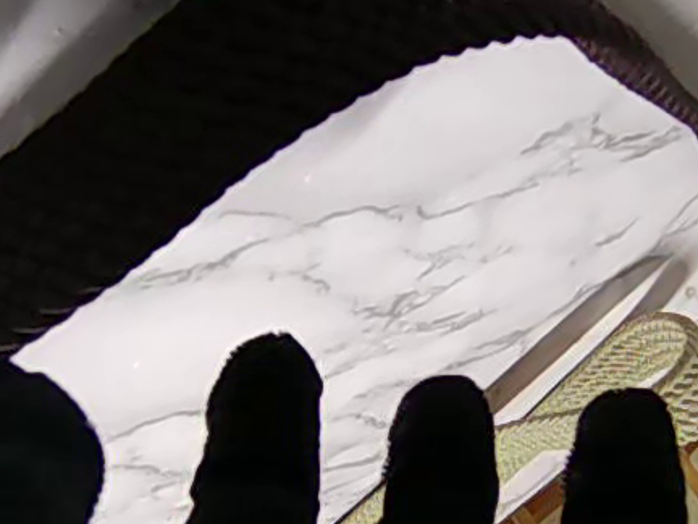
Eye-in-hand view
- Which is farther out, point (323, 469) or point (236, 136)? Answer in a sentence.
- The farther one is point (323, 469).
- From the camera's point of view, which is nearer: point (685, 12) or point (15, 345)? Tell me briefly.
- Point (15, 345), by the look of it.
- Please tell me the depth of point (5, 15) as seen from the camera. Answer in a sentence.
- I'd estimate 13.2 cm.
